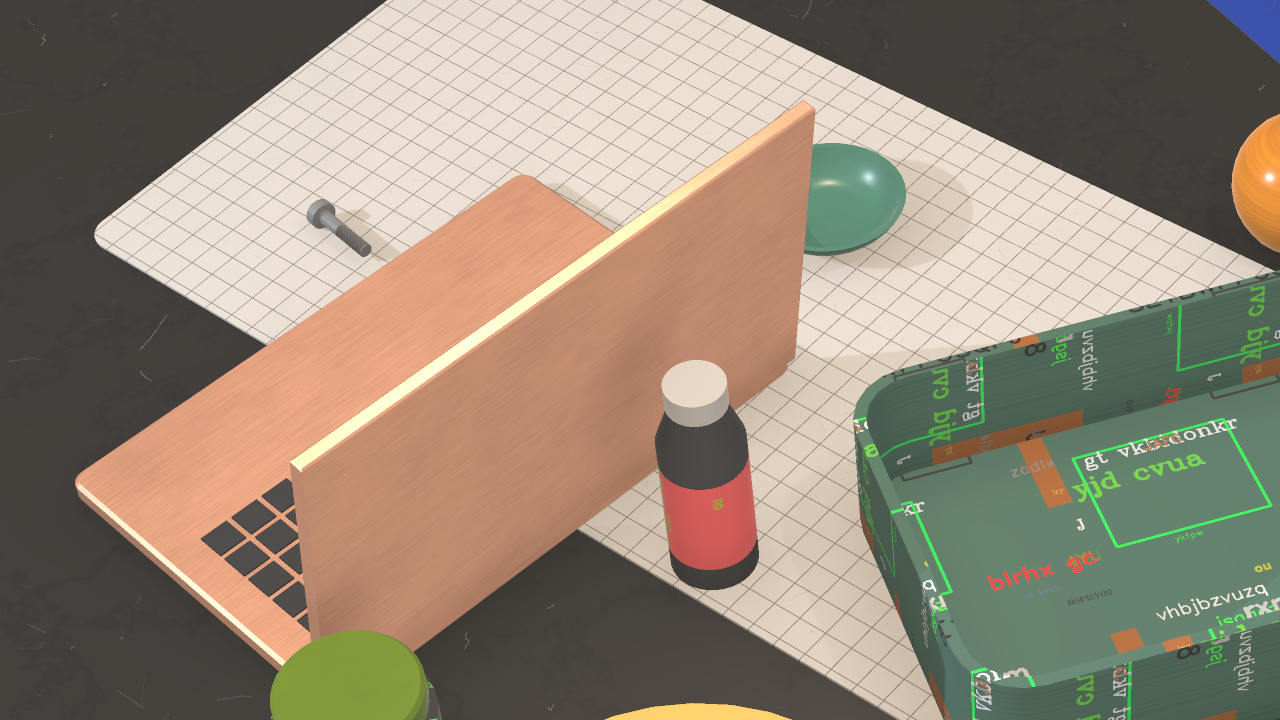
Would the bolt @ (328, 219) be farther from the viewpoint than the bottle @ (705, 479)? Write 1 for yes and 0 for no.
1
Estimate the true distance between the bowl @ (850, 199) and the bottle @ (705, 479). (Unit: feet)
0.9 ft
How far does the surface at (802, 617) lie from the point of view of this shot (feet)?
5.1 ft
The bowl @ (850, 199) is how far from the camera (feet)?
5.8 ft
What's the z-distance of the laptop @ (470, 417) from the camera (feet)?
4.8 ft
